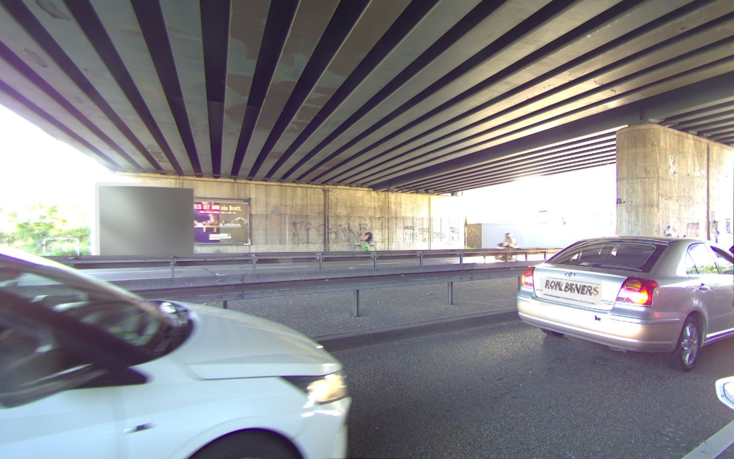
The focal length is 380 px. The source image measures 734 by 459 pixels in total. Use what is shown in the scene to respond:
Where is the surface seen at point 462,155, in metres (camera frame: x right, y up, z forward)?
(5.42, 4.28, 21.91)

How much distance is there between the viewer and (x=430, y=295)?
7.46 m

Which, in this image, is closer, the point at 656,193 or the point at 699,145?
the point at 656,193

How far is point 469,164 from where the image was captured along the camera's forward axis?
22.7m

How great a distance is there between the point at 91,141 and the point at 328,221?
15.0 metres

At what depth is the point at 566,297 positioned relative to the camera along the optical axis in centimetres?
443

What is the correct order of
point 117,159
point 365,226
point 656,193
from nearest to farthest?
1. point 656,193
2. point 117,159
3. point 365,226

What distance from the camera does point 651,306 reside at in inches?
153

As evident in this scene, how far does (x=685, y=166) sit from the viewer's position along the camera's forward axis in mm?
13347

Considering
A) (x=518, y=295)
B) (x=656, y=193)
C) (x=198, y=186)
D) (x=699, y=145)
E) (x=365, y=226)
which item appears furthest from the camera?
(x=365, y=226)

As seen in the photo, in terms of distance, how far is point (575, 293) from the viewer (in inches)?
171

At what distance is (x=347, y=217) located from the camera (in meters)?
28.5

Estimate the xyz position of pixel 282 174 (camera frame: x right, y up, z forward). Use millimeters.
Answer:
(-6209, 3964, 26720)

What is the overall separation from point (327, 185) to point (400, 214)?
681cm

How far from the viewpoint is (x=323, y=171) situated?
83.6 ft

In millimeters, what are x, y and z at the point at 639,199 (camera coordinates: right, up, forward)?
(8709, 1013, 12142)

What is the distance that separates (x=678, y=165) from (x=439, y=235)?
2070cm

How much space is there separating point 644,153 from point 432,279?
10.2m

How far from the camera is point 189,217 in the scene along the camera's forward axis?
2298 centimetres

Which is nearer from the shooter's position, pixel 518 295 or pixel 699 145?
pixel 518 295

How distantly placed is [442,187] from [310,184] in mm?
14478

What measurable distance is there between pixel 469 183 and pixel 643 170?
18.8 meters

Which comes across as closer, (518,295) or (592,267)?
(592,267)
